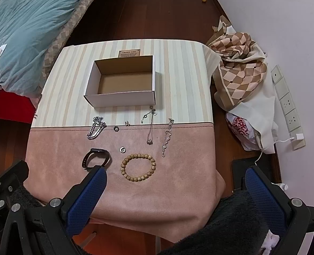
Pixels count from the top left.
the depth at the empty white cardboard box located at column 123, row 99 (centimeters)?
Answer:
about 40.6 cm
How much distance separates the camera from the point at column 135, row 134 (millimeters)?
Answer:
about 418 mm
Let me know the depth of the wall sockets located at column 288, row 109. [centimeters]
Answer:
about 60.4 cm
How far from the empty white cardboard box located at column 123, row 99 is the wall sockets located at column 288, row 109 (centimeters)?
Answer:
about 73.7 cm
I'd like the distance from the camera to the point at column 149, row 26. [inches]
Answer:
about 47.9 in
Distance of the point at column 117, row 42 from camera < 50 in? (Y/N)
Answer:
Y
